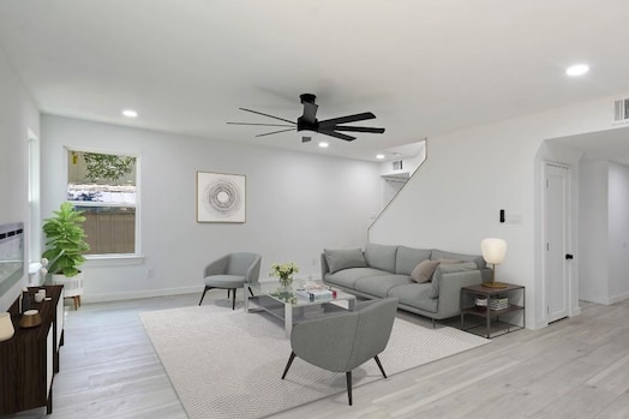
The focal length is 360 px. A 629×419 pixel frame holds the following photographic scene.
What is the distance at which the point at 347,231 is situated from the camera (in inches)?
318

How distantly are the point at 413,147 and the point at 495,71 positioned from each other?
3765 mm

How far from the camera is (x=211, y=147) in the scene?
6.40 m

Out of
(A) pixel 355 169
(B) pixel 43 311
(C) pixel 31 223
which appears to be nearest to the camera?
(B) pixel 43 311

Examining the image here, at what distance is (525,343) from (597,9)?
315 cm

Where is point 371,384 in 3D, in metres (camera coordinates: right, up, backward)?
(0.46, -1.40, -2.85)

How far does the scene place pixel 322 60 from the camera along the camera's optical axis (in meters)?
3.05

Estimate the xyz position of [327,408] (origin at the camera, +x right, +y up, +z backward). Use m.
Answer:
(0.09, -1.40, -2.51)

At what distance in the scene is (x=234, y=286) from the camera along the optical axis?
4.95m

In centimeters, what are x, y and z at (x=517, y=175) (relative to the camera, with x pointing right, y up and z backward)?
(256, 42, -447)

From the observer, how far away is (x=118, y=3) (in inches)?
91.0

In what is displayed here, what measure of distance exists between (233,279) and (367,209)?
13.9 feet

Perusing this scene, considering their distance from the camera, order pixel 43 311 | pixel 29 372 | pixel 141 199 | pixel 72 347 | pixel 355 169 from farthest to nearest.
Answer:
1. pixel 355 169
2. pixel 141 199
3. pixel 72 347
4. pixel 43 311
5. pixel 29 372

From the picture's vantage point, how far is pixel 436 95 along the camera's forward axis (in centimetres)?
382

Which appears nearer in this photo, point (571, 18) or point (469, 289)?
point (571, 18)

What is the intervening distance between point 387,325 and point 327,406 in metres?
0.74

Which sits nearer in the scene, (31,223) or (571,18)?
(571,18)

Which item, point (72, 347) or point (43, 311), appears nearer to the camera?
point (43, 311)

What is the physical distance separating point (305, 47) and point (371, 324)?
216 centimetres

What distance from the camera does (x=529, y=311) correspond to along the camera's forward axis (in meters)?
4.29

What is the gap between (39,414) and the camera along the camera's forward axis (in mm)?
2473

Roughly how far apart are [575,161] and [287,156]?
4739 mm

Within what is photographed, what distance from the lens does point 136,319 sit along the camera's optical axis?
4.60 metres
